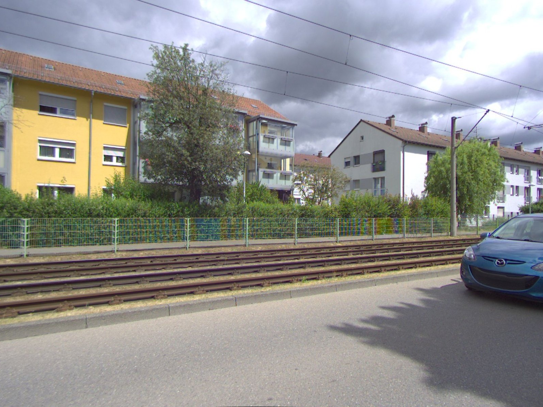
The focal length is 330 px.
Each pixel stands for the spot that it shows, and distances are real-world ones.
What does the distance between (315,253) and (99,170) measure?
16.1m

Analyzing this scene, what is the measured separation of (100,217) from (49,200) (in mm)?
1817

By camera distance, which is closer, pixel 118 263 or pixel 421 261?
pixel 118 263

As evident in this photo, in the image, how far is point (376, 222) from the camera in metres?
21.2

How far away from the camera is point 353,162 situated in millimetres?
40520

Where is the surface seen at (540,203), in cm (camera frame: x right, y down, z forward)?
(3222, 2, 4144)

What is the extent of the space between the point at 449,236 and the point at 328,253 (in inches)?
452

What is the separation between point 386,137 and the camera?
3620 cm

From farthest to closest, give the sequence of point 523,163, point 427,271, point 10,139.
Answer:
1. point 523,163
2. point 10,139
3. point 427,271

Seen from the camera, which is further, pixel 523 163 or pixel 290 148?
pixel 523 163

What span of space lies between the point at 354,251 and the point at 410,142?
87.8ft

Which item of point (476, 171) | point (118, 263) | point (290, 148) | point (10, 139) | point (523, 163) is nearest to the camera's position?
point (118, 263)

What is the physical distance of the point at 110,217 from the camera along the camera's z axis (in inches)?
513

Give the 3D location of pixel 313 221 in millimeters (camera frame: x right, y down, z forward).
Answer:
(2281, 981, 18488)

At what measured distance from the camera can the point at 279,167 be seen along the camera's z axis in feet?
92.4

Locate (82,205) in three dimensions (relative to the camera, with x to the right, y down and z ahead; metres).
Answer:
(-7.27, 0.06, 12.60)

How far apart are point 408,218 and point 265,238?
11852 mm

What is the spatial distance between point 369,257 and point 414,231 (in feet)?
32.3

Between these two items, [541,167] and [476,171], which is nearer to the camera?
[476,171]

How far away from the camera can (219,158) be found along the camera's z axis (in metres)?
16.3

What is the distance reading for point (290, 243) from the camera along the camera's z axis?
47.5 feet

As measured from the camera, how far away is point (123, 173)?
64.8 ft

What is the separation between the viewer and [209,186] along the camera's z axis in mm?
14923
